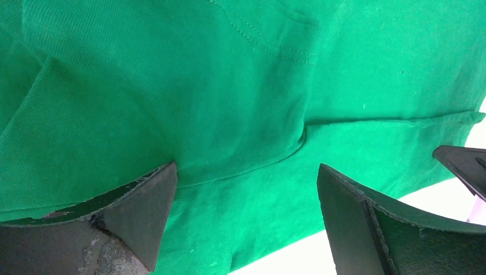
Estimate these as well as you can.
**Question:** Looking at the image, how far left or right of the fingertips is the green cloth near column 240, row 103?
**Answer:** 3 mm left

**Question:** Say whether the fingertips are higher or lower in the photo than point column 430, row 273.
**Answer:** higher

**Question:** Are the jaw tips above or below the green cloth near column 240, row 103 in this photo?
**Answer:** below

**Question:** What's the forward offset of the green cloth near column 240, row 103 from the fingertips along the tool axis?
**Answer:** 38 mm

